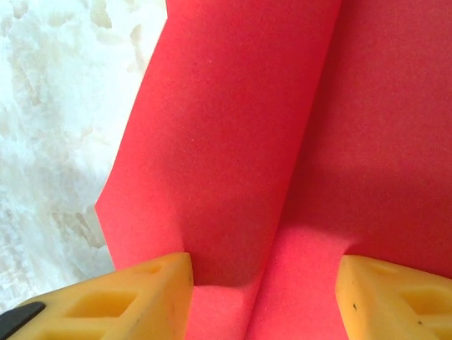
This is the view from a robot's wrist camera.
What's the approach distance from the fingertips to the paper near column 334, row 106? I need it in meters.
0.007 meters along the approach axis.
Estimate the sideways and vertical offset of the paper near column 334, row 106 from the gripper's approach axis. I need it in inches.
Move the gripper 0.6 inches to the right and 1.8 inches up.
